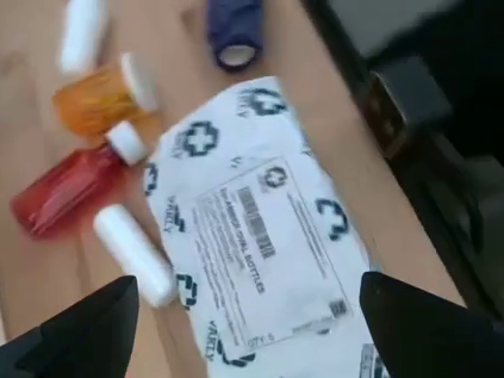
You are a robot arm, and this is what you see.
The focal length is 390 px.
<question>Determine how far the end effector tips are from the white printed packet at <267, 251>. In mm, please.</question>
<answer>About 101 millimeters.</answer>
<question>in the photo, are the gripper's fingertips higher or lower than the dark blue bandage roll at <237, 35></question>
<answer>The gripper's fingertips are lower in the photo.</answer>
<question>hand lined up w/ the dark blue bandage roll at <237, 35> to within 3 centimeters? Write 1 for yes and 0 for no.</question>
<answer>0</answer>
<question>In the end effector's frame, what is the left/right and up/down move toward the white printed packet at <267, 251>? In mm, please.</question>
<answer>Move the gripper 20 millimeters right and 32 millimeters down.</answer>
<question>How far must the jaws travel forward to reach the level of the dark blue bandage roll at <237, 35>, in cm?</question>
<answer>Looks like 19 centimeters.</answer>
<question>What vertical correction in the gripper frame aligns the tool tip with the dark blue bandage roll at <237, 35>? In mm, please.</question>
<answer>Move 83 millimeters up.</answer>
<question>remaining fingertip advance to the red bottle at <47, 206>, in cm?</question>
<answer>The red bottle at <47, 206> is 16 centimeters ahead.</answer>
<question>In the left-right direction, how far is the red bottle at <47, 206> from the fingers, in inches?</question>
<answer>Approximately 5 inches left.</answer>
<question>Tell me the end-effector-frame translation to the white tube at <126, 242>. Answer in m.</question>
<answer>The hand-frame displacement from the fingertips to the white tube at <126, 242> is 0.07 meters left, 0.05 meters down and 0.14 meters forward.</answer>
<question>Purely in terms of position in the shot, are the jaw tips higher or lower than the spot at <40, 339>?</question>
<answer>The jaw tips are higher in the shot.</answer>
